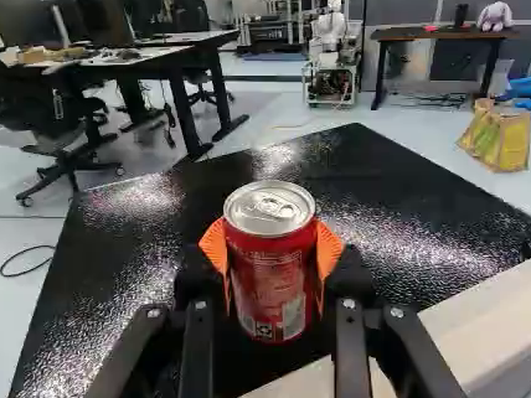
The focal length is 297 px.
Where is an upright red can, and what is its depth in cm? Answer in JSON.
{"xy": [273, 277], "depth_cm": 16.7}
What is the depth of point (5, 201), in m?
1.952
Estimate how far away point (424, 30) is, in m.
2.604
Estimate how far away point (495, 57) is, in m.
2.447
